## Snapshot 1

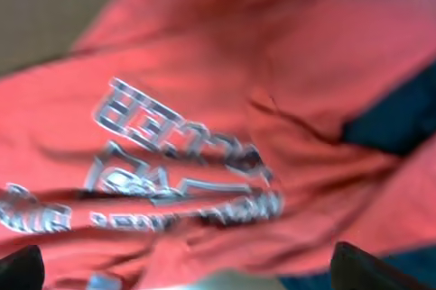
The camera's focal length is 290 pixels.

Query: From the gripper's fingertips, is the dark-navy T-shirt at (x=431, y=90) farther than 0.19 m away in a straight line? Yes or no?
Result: yes
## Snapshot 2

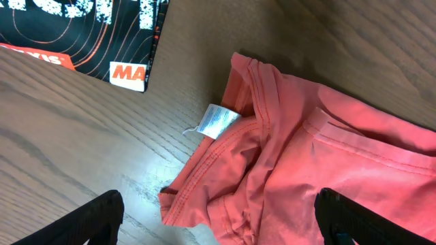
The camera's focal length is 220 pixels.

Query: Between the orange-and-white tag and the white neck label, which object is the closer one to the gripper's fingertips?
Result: white neck label
